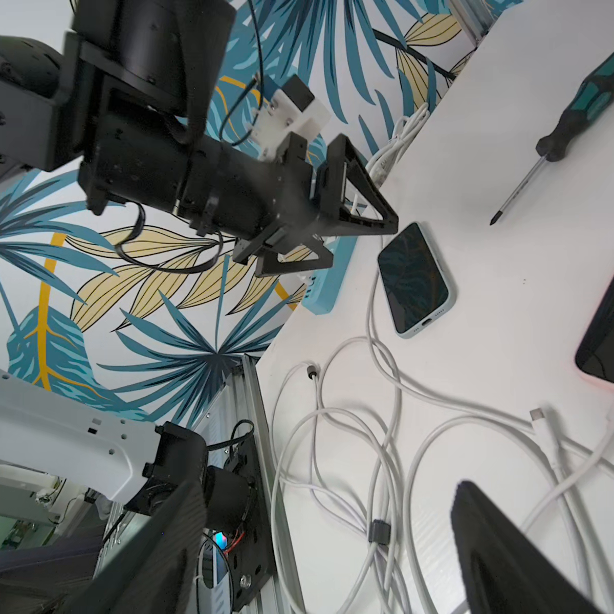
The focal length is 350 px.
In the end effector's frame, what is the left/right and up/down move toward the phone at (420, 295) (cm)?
right by 10.1 centimetres, down by 7.5 centimetres

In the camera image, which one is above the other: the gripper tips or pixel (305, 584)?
the gripper tips

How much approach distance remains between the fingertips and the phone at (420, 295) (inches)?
11.0 inches

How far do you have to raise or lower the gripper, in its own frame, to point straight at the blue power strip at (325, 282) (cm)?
down by 12.5 centimetres

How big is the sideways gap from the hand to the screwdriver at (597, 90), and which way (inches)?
right by 9.3 inches

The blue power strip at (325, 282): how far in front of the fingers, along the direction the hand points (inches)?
16.8 inches

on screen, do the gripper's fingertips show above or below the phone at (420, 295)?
below

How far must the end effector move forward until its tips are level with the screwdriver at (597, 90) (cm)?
28.7 centimetres

